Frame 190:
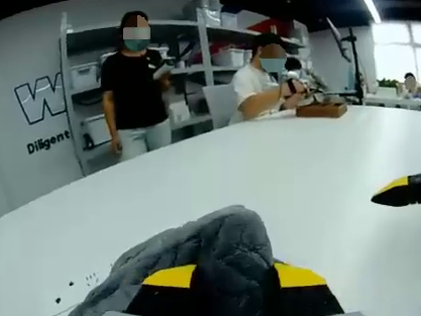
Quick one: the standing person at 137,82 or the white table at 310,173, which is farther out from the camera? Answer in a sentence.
Between the white table at 310,173 and the standing person at 137,82, the more distant from the lens is the standing person.
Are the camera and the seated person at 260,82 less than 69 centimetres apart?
No.
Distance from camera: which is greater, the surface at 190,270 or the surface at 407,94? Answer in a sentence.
Between the surface at 190,270 and the surface at 407,94, the one lying at greater depth is the surface at 407,94.
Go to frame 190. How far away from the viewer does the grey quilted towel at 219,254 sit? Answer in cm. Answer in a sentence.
The camera depth at the grey quilted towel at 219,254 is 10.4 centimetres.
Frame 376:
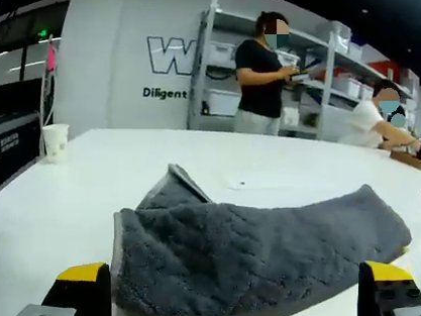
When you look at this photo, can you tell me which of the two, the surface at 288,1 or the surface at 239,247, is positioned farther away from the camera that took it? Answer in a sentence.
In this photo, of the surface at 288,1 and the surface at 239,247, the more distant one is the surface at 288,1.
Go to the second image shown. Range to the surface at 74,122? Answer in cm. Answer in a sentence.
The surface at 74,122 lies at roughly 205.6 centimetres from the camera.
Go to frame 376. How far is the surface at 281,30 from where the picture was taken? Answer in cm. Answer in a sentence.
The z-distance from the camera to the surface at 281,30 is 129.8 centimetres.
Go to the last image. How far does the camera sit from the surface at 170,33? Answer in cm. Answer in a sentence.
Measured from the camera, the surface at 170,33 is 225.0 centimetres away.
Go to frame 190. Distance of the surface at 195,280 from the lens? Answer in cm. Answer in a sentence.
Measured from the camera, the surface at 195,280 is 9.1 centimetres away.
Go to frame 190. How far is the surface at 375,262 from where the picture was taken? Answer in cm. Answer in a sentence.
The camera sees the surface at 375,262 at a depth of 15.3 centimetres.
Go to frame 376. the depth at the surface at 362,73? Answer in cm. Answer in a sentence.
The camera depth at the surface at 362,73 is 262.1 centimetres.
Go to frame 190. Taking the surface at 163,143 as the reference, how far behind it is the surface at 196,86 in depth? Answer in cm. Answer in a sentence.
The surface at 196,86 sits deeper in the scene than the surface at 163,143, by 147.1 centimetres.
